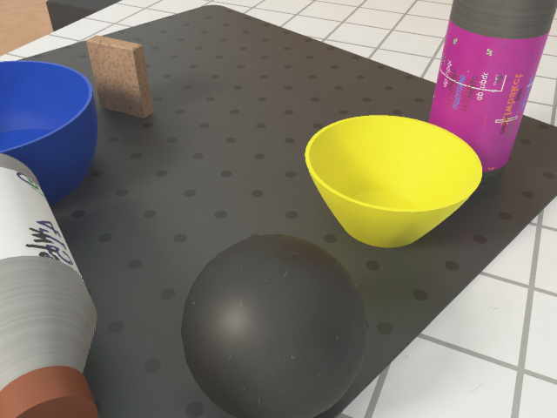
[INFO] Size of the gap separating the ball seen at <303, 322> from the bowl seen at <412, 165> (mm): 41
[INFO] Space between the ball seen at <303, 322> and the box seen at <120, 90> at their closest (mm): 198
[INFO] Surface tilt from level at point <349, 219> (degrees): 62
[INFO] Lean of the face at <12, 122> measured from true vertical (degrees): 25
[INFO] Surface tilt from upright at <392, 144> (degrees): 26
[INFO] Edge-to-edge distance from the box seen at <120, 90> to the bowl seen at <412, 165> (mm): 144
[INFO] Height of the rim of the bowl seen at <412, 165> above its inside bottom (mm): 38
